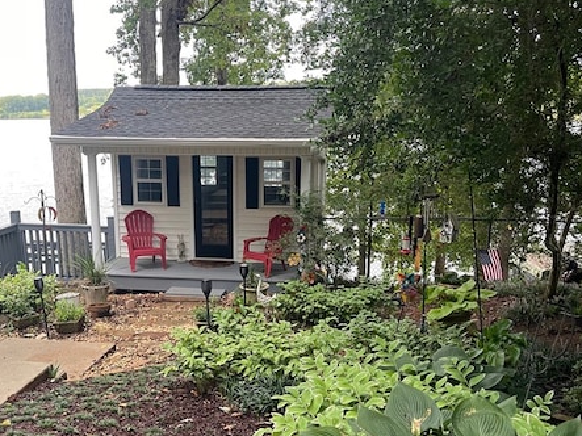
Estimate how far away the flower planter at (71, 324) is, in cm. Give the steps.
Edge pixels: (53, 328), (85, 322)
Physical span ≈ 36.4 cm
Span in the image = √((85 − 53)² + (328 − 322)²) = 33 px
Focal length ≈ 550 px
Distance = focal length × physical span ÷ span in the image = 550 × 36.4 ÷ 33 = 606.7 cm
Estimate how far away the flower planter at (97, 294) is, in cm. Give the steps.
Edge pixels: (81, 294), (109, 294)
Physical span ≈ 34.2 cm
Span in the image = 109 − 81 = 28 px
Distance = focal length × physical span ÷ span in the image = 550 × 34.2 ÷ 28 = 671.8 cm
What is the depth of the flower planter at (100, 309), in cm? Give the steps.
Edge pixels: (86, 310), (111, 307)
Physical span ≈ 31.6 cm
Span in the image = √((111 − 86)² + (310 − 307)²) = 25 px
Distance = focal length × physical span ÷ span in the image = 550 × 31.6 ÷ 25 = 695.2 cm
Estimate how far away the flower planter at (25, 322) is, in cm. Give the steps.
Edge pixels: (11, 325), (40, 317)
Physical span ≈ 35.4 cm
Span in the image = √((40 − 11)² + (325 − 317)²) = 30 px
Distance = focal length × physical span ÷ span in the image = 550 × 35.4 ÷ 30 = 649.0 cm
